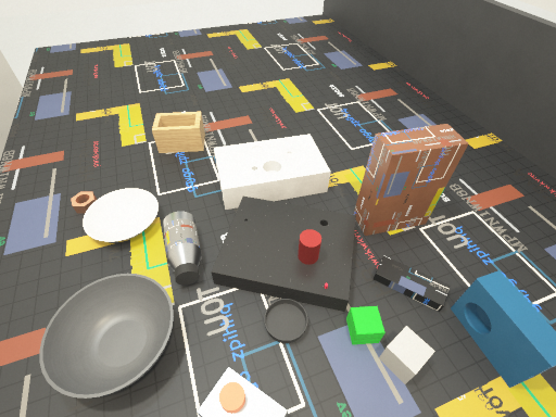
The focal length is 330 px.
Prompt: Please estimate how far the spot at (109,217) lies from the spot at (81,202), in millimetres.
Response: 64

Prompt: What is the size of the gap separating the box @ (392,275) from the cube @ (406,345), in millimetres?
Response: 60

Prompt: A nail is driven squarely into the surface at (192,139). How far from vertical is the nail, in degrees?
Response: 90

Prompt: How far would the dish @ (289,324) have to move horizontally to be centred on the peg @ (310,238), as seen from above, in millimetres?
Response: 83

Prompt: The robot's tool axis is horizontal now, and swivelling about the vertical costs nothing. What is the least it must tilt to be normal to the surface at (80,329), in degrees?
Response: 42

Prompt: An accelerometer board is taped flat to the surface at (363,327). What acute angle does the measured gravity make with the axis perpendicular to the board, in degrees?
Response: 1

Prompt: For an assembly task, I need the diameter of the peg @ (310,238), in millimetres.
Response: 27

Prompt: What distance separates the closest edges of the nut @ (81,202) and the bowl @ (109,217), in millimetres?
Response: 13

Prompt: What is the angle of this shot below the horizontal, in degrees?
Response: 47

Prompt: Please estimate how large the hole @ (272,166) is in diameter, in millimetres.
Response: 30

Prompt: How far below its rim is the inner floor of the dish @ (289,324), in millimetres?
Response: 10

